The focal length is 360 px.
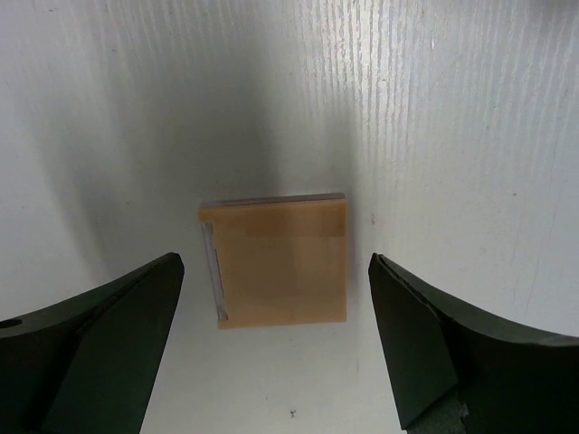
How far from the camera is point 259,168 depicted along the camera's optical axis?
0.517ft

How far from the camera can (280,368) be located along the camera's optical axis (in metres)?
0.209

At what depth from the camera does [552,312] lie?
19.5cm

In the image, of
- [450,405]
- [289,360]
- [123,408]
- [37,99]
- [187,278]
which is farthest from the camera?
[289,360]

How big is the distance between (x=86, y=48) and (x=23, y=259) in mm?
109

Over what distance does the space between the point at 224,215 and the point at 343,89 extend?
7.4 centimetres

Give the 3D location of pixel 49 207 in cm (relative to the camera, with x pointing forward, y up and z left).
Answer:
(16.4, 0.7, 11.2)

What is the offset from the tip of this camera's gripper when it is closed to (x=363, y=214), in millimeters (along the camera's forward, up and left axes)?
(18, 20, -41)

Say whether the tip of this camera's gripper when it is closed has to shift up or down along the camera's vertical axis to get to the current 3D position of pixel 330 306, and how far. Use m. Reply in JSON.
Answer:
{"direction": "down", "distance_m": 0.026}

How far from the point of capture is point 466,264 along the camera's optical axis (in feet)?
0.593

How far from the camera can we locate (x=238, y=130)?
0.150 m

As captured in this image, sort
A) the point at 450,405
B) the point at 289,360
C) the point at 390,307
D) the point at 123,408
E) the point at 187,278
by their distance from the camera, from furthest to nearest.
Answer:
the point at 289,360
the point at 187,278
the point at 390,307
the point at 123,408
the point at 450,405

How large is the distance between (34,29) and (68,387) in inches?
5.24

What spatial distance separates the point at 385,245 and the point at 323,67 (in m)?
0.088

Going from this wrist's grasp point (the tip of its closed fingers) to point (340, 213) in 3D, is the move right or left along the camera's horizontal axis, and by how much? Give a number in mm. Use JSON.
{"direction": "right", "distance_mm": 29}

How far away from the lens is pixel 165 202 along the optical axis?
164 mm

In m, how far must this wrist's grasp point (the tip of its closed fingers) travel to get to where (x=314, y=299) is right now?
0.040

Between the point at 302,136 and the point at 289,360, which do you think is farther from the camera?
the point at 289,360

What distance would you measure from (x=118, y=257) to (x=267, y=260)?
7.5 cm

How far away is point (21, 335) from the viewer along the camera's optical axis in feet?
0.206

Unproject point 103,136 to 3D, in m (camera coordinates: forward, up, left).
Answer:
(0.150, 0.037, 0.080)

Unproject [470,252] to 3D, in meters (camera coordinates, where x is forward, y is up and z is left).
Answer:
(0.178, -0.015, -0.092)

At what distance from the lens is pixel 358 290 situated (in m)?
0.186

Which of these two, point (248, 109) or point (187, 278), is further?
point (187, 278)

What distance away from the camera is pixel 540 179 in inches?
6.38

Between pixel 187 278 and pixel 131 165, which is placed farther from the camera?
pixel 187 278

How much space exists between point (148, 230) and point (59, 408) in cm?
10.5
